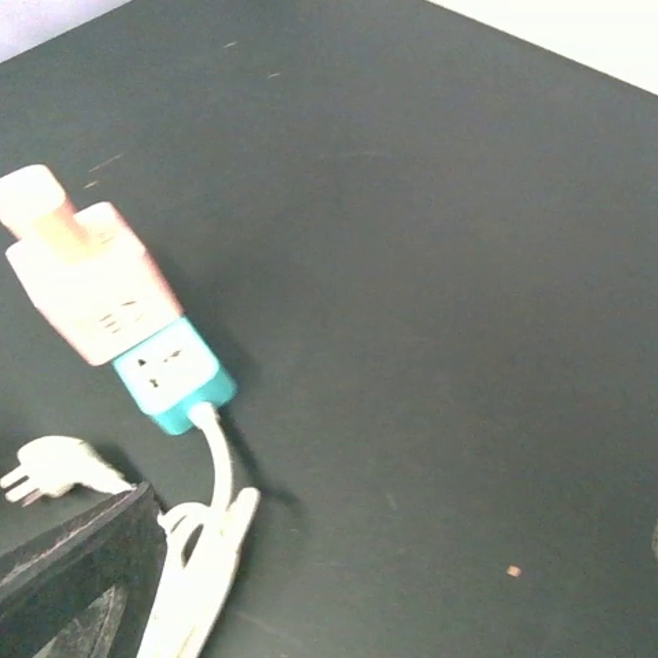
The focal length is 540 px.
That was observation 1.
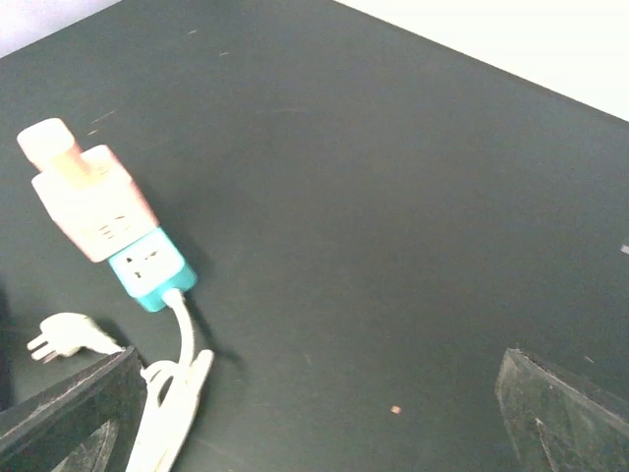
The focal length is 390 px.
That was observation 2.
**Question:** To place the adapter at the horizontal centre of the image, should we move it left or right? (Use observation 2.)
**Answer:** right

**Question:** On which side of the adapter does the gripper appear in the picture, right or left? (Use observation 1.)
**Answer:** right

